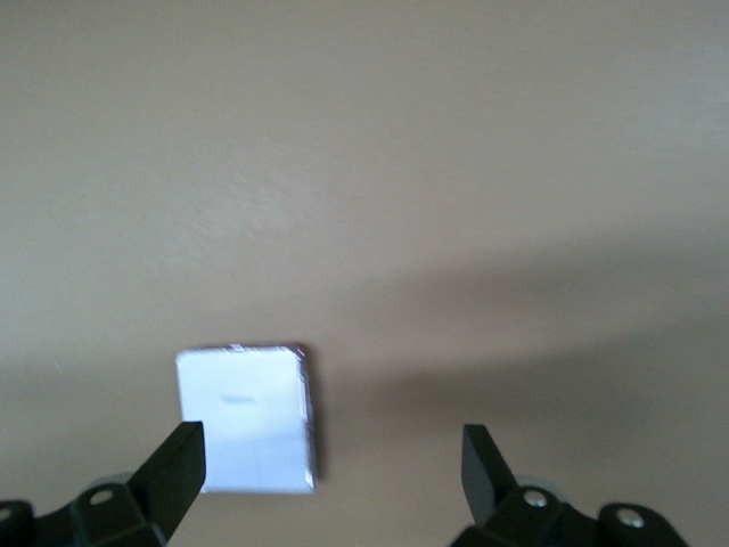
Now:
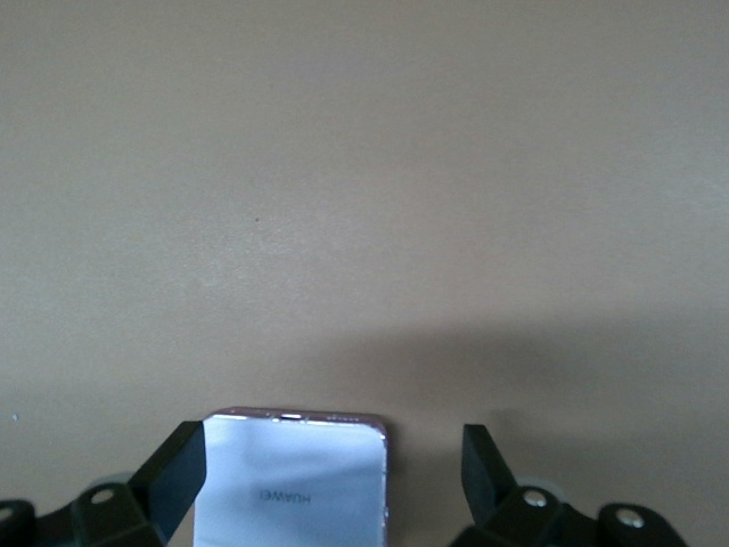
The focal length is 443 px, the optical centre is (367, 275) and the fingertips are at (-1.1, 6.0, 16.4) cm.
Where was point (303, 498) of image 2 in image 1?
[252, 402]
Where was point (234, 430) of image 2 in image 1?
[201, 362]
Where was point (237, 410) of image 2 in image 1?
[202, 347]
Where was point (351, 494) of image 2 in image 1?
[281, 402]
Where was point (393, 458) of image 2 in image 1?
[314, 374]
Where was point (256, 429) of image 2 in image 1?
[216, 360]
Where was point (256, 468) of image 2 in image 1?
[218, 385]
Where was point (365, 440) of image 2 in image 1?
[286, 361]
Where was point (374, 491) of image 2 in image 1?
[296, 400]
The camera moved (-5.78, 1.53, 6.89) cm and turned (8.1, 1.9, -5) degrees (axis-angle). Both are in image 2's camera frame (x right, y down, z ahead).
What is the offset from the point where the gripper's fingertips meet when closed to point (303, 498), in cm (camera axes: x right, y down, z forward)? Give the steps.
Same point in image 1: (252, 402)
Lens distortion: small
With the camera's turn undone = (252, 402) rotated by (-8.1, -1.9, 5) degrees = (216, 463)
Shift in x = 216 - 303 = -87 px
Pixels from centre = 216 - 367 = -151 px
Depth = (focal length * move right - pixels from centre * move ahead) / shift = (443 * (-5.78) - (-151) * 6.89) / (-87) = (-2560.54 - (-1040.39)) / (-87) = -1520.15 / (-87) = 17.5 cm
Right of the camera = (x - centre x) * depth / focal length = (303 - 367) * 17.5 / 443 = -2.5 cm
Down from the camera = (y - centre y) * depth / focal length = (498 - 275) * 17.5 / 443 = 8.8 cm
From the fingertips = (right, down, depth) - fingertips = (-2.5, 8.8, 17.5) - (-1.1, 6.0, 16.4) = (-1.4, 2.8, 1.1) cm
Would closing now pinch that exact spot? no
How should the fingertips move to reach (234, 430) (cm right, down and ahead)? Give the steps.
Same point in image 1: (201, 362)
Lens distortion: small
With the camera's turn undone = (201, 362) rotated by (-8.1, -1.9, 5) degrees = (167, 414)
Shift in x = 167 - 234 = -67 px
Pixels from centre = 167 - 367 = -200 px
Depth = (focal length * move right - pixels from centre * move ahead) / shift = (443 * (-5.78) - (-200) * 6.89) / (-67) = (-2560.54 - (-1378)) / (-67) = -1182.54 / (-67) = 17.6 cm
Right of the camera = (x - centre x) * depth / focal length = (234 - 367) * 17.6 / 443 = -5.3 cm
Down from the camera = (y - centre y) * depth / focal length = (430 - 275) * 17.6 / 443 = 6.2 cm
From the fingertips = (right, down, depth) - fingertips = (-5.3, 6.2, 17.6) - (-1.1, 6.0, 16.4) = (-4.2, 0.2, 1.2) cm
Would closing now pinch that exact spot? maybe
